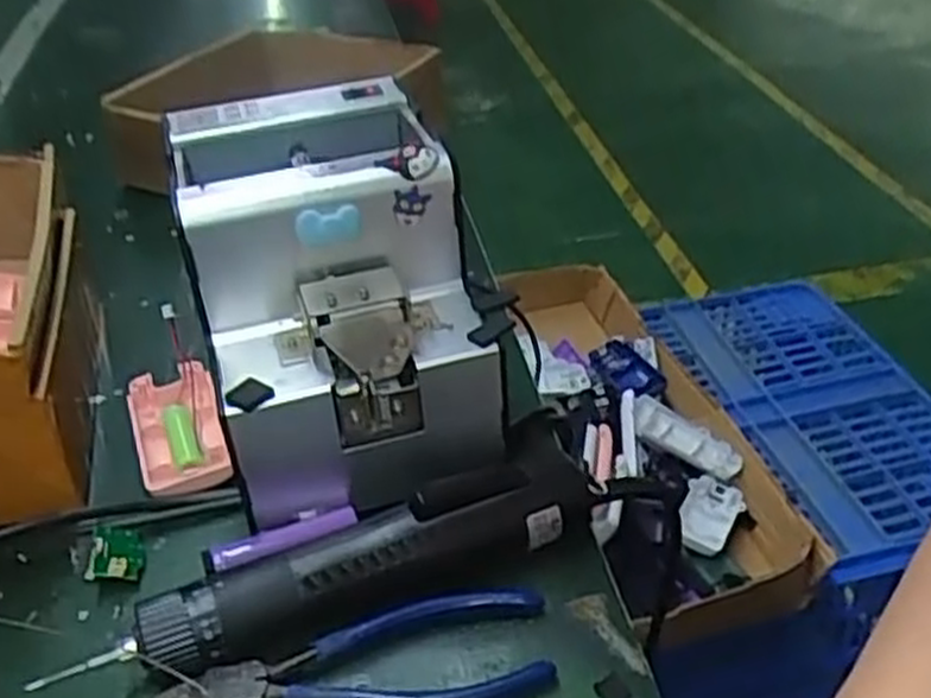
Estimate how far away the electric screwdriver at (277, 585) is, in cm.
40.9
